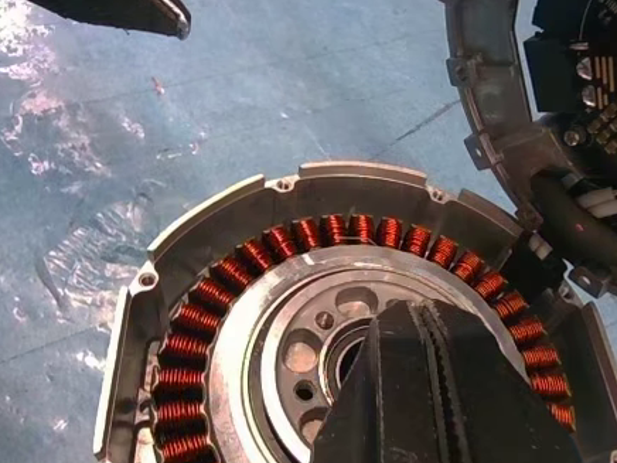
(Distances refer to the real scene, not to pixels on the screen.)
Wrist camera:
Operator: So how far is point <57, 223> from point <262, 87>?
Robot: I get 7.7 centimetres.
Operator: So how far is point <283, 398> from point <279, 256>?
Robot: I get 3.1 centimetres.
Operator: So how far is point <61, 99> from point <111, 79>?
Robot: I get 1.6 centimetres.
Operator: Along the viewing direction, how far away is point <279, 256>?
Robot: Point <279, 256> sits about 11.6 centimetres away.
